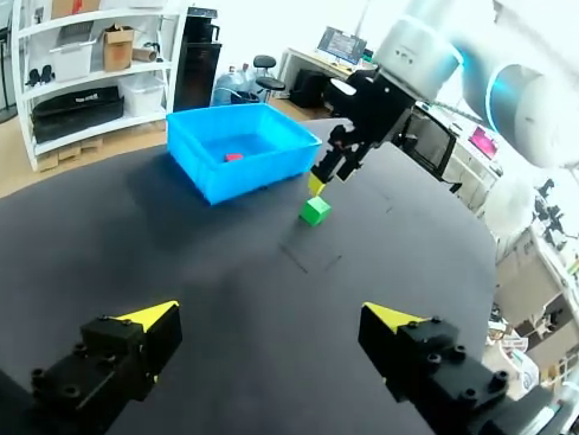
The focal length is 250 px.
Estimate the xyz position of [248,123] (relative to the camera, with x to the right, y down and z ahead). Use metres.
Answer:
(-0.084, -0.194, 0.487)

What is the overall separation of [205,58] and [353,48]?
1.799 metres

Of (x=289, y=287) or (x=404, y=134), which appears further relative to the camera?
(x=404, y=134)

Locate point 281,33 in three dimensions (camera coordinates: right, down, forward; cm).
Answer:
(-4.6, -196.5, 214.6)

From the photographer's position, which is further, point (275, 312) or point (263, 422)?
point (275, 312)

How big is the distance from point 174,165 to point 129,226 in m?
0.147

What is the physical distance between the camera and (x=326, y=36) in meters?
2.402

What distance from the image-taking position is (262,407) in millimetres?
184

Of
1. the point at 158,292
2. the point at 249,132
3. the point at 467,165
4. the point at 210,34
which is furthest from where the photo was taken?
the point at 467,165

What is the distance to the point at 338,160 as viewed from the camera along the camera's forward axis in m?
0.311

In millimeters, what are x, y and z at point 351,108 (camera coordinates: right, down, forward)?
(80, -138, 290)

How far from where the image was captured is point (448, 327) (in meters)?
0.070

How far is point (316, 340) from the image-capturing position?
25.1 centimetres

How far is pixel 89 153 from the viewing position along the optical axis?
123.2 centimetres

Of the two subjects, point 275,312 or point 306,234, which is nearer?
point 275,312

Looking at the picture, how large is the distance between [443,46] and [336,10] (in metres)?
3.285

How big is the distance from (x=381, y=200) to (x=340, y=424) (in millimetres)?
425

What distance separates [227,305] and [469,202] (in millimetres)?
3183

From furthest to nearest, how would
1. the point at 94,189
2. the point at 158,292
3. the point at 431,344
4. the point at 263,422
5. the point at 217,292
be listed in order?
the point at 94,189 > the point at 217,292 > the point at 158,292 > the point at 263,422 > the point at 431,344

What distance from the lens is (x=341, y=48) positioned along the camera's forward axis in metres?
2.433

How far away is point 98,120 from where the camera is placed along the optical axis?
1240 millimetres

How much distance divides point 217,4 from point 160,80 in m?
0.880

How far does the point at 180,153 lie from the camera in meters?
0.356
